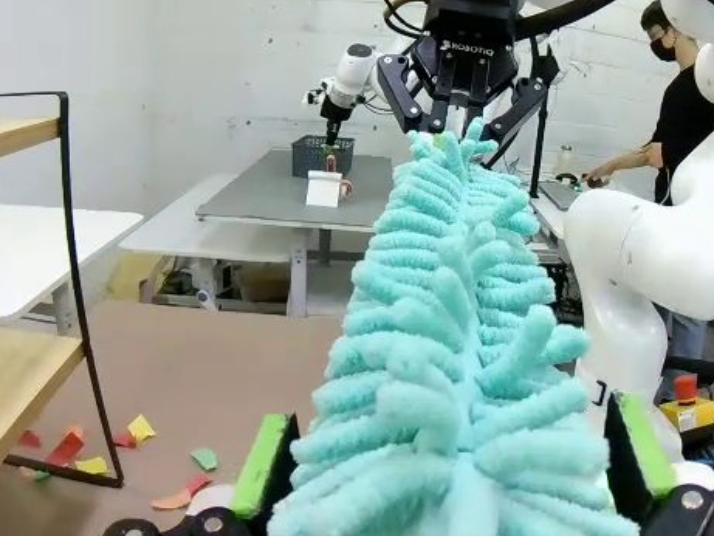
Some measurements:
Prompt: What's the camera's distance to the surface at (256, 107) (m)? Return JSON.
Response: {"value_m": 3.10}

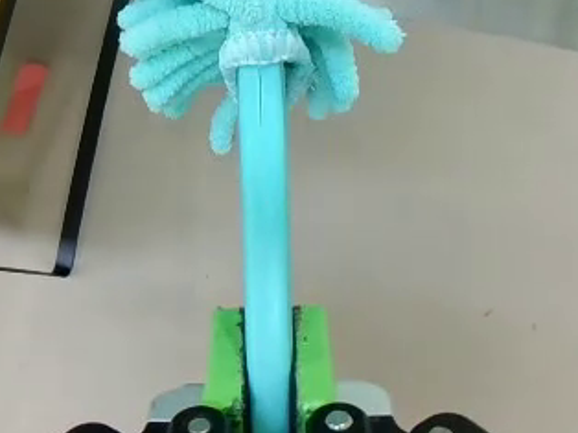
Prompt: What's the camera's distance to the surface at (521, 269) (m)? Return JSON.
Response: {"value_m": 0.40}

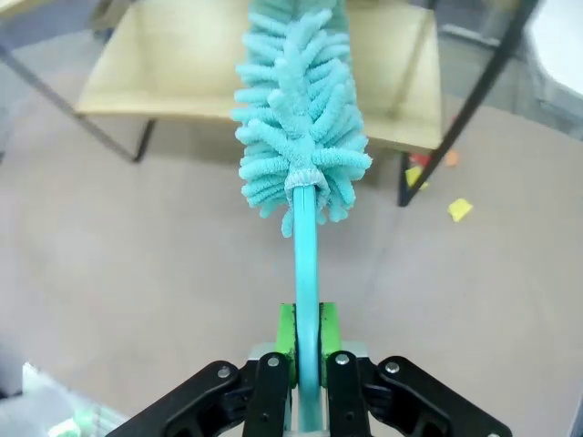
Prompt: What's the camera's distance to the surface at (32, 40) (m)? Return JSON.
Response: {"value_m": 1.86}

